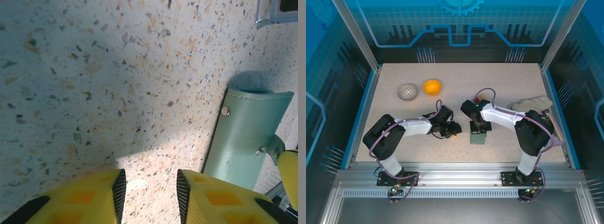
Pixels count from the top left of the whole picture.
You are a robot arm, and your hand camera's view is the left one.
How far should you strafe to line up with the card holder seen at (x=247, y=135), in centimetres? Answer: 7 centimetres right
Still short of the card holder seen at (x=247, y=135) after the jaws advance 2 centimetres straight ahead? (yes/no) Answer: Yes
